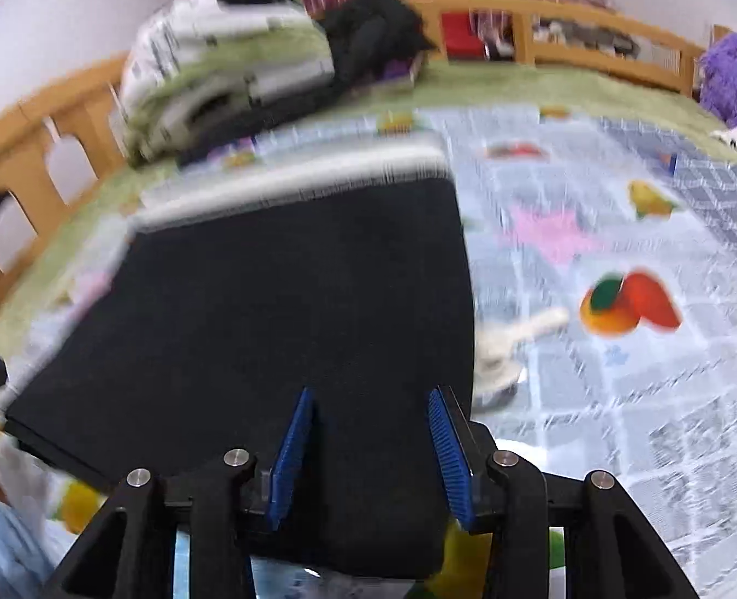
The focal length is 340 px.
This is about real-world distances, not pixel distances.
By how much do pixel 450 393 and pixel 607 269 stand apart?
174 mm

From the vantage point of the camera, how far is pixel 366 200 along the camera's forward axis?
0.188 metres

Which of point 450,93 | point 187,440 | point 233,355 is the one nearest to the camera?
point 187,440

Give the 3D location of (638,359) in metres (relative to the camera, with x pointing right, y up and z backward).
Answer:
(0.151, -0.032, -0.142)

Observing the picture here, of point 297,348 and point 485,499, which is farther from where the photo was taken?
point 297,348

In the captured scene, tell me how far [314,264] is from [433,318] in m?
0.070

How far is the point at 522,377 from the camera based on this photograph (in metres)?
0.154

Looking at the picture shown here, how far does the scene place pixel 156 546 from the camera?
47 millimetres

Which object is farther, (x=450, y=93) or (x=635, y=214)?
(x=450, y=93)

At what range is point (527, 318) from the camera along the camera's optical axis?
0.181m

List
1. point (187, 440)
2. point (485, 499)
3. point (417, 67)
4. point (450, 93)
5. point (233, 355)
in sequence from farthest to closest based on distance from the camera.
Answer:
point (417, 67)
point (450, 93)
point (233, 355)
point (187, 440)
point (485, 499)

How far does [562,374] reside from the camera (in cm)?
14.9

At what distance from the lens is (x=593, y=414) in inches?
5.10

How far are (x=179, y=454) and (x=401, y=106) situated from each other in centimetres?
62.4

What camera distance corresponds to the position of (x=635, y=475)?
0.101 metres

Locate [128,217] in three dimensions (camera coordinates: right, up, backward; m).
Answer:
(-0.414, 0.144, -0.460)

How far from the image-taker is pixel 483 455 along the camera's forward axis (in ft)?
0.249

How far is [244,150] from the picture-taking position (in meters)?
0.520

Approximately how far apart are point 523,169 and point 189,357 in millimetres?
338

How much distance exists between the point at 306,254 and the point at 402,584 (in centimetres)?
16.5

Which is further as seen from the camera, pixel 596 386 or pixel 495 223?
pixel 495 223

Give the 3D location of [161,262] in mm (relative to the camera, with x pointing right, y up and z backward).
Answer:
(-159, 29, -223)

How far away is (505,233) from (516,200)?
54mm
